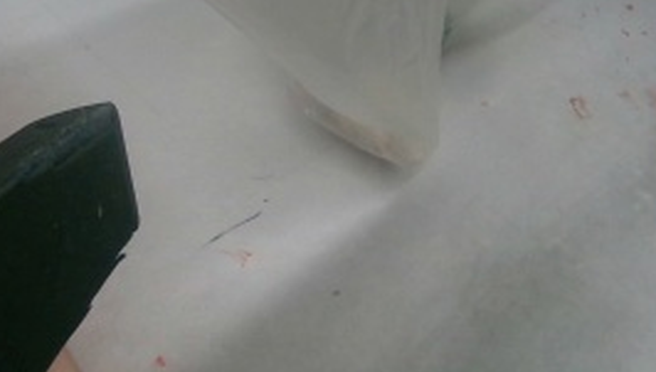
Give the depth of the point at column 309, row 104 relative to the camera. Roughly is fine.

0.24 m

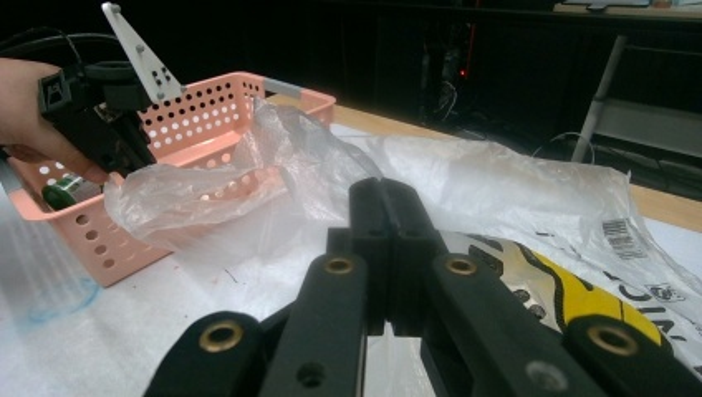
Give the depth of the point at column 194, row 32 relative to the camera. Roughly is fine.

1.14 m

